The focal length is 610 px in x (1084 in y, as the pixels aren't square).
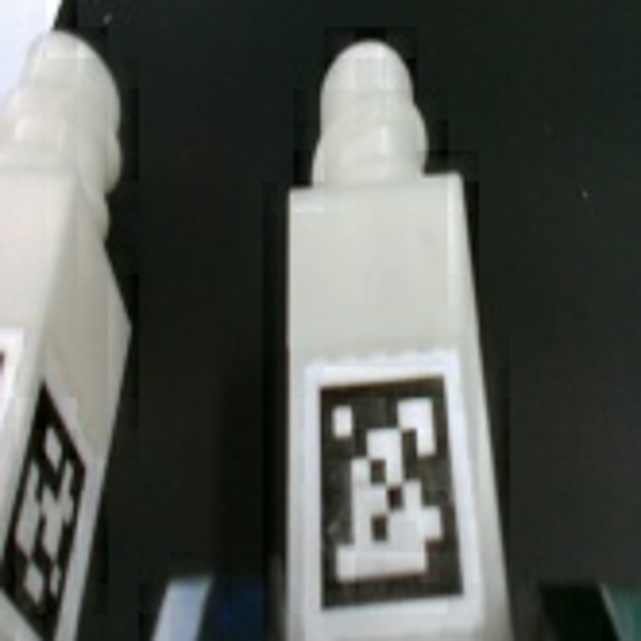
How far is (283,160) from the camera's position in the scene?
14.9cm

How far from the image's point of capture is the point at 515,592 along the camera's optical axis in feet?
0.364

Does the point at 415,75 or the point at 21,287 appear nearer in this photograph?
the point at 21,287

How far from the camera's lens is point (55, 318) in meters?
0.105

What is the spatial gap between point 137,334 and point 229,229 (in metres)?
0.024

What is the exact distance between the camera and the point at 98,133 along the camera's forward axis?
0.129m

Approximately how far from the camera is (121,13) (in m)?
0.169

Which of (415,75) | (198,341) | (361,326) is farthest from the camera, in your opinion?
(415,75)

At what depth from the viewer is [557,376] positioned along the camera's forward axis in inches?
4.91

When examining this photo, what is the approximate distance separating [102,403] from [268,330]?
0.034m

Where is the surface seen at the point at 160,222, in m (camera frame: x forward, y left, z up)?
(0.145, 0.037, 0.013)

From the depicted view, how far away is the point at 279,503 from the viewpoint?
12.0 cm

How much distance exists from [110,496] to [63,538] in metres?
0.014

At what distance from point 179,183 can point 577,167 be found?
0.312 feet

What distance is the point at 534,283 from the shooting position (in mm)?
133

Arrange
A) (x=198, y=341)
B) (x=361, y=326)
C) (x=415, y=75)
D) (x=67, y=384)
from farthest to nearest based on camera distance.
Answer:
(x=415, y=75), (x=198, y=341), (x=67, y=384), (x=361, y=326)

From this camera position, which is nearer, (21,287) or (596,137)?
(21,287)

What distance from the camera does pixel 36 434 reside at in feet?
0.331

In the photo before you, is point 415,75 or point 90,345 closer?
point 90,345

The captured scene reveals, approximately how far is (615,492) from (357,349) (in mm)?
63

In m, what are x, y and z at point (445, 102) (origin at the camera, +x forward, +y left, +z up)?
(0.151, -0.032, 0.031)

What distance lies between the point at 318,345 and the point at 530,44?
3.88 inches

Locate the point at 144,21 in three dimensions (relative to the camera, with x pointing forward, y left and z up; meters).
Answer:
(0.168, 0.047, 0.045)
